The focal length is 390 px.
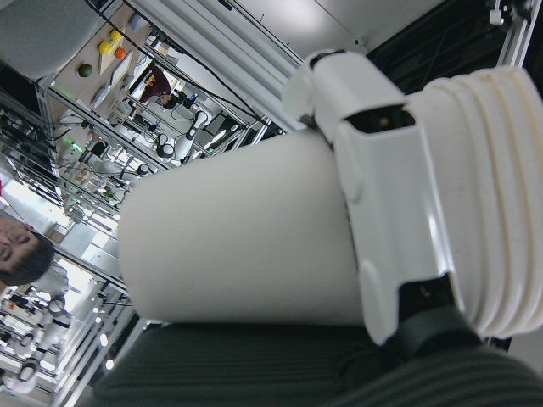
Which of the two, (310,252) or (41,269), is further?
(41,269)

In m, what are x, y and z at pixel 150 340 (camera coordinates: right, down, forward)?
(-0.036, 0.040, 0.117)

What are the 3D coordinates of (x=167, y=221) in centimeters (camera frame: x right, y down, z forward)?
(-3.2, 0.5, 11.9)

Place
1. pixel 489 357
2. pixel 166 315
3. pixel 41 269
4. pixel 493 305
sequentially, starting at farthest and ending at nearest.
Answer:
pixel 41 269 → pixel 166 315 → pixel 493 305 → pixel 489 357

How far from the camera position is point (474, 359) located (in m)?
0.078

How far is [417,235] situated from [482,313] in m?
0.036

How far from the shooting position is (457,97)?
0.101 metres

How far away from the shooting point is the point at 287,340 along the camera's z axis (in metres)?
0.116

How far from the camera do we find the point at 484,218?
97mm

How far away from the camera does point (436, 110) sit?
0.101m

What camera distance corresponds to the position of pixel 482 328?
0.341ft

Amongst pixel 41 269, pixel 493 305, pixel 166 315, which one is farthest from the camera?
pixel 41 269

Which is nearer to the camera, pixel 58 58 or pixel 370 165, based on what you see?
pixel 370 165

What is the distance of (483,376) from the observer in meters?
0.075

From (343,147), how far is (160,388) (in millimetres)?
72

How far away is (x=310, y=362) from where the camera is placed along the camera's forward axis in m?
0.103

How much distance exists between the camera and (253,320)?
122 mm

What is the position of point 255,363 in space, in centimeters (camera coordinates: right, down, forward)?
(-0.4, 4.1, 10.3)

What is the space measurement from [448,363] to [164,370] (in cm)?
6.8

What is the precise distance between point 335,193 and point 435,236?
30 mm

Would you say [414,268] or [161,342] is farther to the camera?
[161,342]

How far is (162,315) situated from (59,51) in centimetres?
163.5

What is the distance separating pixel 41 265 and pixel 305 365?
1.371 metres
